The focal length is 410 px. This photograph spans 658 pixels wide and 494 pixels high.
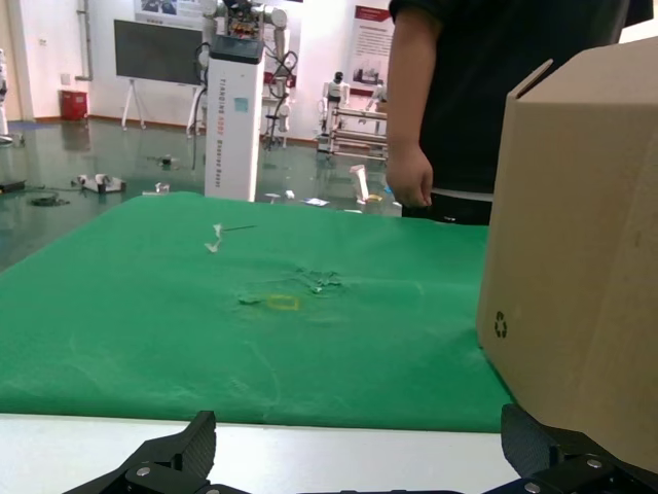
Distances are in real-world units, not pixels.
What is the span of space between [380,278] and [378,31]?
5.708 metres

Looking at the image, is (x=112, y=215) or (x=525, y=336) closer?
(x=525, y=336)

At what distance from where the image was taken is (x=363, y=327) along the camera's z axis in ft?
1.414

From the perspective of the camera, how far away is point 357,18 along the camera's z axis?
5351 mm

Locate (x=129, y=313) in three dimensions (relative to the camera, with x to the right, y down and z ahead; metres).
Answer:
(-0.194, 0.067, 0.395)

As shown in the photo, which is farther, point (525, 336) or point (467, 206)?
point (467, 206)

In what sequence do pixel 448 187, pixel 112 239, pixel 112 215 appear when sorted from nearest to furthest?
1. pixel 112 239
2. pixel 112 215
3. pixel 448 187

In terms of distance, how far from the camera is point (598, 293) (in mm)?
242

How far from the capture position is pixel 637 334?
0.215 metres

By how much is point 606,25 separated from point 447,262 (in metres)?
0.551

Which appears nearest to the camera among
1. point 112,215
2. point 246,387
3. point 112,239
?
point 246,387

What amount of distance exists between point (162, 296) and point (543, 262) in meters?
0.367

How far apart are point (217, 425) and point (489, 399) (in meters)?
0.225

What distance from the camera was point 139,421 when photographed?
0.283 m

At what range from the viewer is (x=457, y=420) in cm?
31.7

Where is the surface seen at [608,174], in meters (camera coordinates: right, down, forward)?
(0.165, -0.041, 0.234)

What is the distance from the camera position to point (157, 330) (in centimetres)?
37.6

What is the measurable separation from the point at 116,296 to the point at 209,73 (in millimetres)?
2122

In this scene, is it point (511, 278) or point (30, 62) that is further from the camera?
point (30, 62)

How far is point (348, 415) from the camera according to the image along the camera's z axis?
12.13 inches

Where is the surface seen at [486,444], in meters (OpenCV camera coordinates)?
(0.122, 0.151, 0.304)

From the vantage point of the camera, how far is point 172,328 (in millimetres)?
381

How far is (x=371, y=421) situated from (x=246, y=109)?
2272 mm
